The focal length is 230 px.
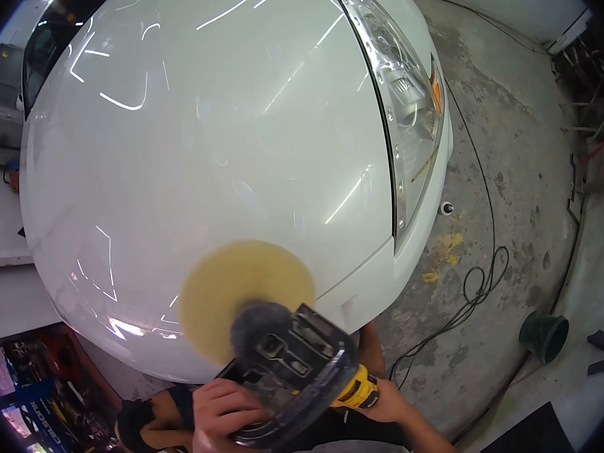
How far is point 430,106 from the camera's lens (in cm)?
34.0

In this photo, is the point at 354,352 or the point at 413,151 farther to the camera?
the point at 413,151

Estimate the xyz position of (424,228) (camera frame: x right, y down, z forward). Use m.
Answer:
(0.265, 0.005, 0.454)

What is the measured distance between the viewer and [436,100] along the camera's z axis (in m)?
0.338

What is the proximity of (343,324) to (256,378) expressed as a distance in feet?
1.011

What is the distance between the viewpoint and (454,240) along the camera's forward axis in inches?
39.66

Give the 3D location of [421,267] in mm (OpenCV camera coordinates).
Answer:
(587, 203, 1025)

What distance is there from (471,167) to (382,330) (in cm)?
100.0

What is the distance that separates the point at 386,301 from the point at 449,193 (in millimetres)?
832

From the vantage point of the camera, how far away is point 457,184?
1.009 m

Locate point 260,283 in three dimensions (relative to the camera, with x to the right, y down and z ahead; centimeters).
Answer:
(-6.1, 8.3, 32.7)

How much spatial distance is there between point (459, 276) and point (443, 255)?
16.2cm

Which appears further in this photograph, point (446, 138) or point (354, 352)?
point (446, 138)

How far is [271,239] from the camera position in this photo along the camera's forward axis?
0.345m

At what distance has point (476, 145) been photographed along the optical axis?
996 mm

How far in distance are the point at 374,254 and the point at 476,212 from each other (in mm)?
1004

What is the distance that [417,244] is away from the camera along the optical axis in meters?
0.460

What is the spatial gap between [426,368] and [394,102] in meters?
1.342

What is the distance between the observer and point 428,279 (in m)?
1.026

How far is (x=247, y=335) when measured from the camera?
0.744 ft
